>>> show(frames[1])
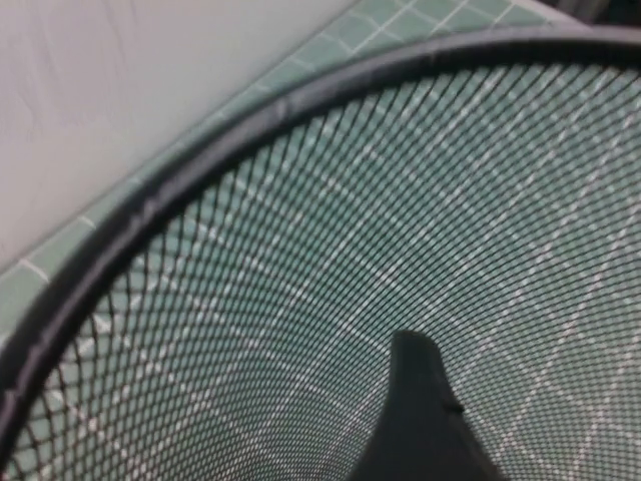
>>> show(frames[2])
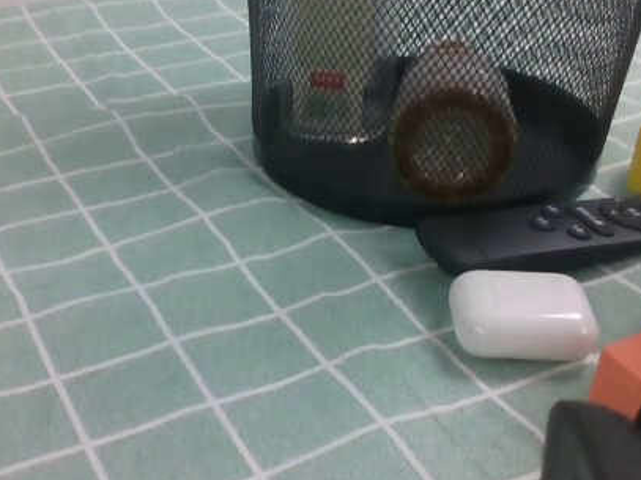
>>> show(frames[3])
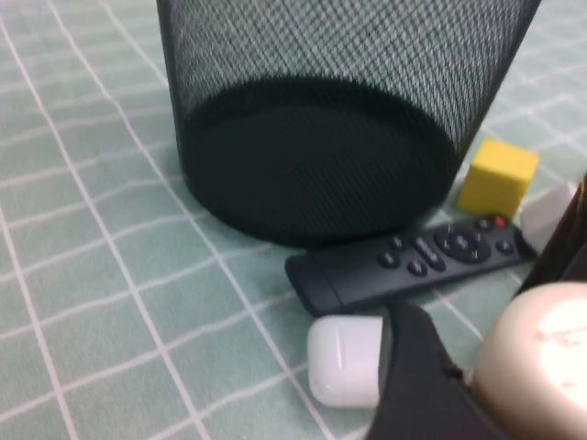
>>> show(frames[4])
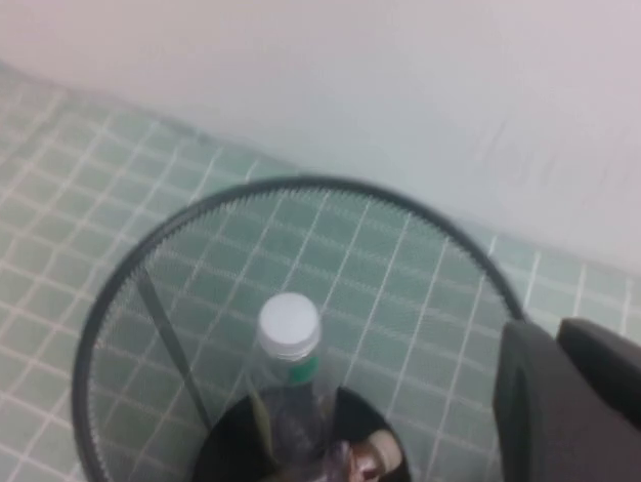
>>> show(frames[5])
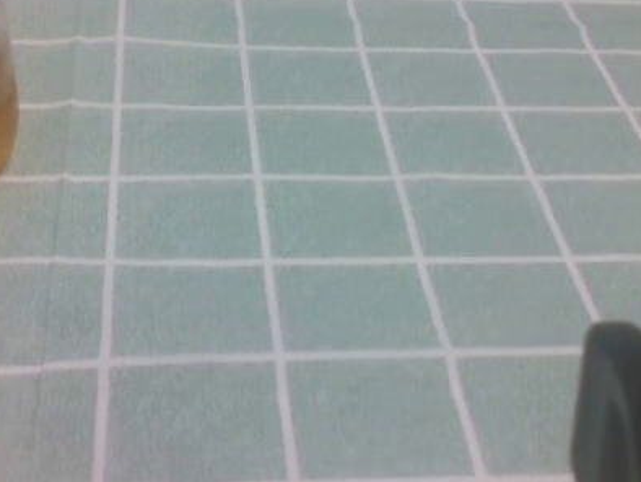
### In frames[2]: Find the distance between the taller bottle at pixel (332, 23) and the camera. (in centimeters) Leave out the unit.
41.6

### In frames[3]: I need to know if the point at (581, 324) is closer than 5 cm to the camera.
No.

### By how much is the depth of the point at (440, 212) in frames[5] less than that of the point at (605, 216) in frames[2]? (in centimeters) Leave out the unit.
16.1

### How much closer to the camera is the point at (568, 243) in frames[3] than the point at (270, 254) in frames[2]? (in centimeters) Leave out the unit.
21.5

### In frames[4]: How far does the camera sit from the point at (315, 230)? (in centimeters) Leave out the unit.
78.2

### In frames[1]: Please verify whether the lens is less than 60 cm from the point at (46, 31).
Yes.

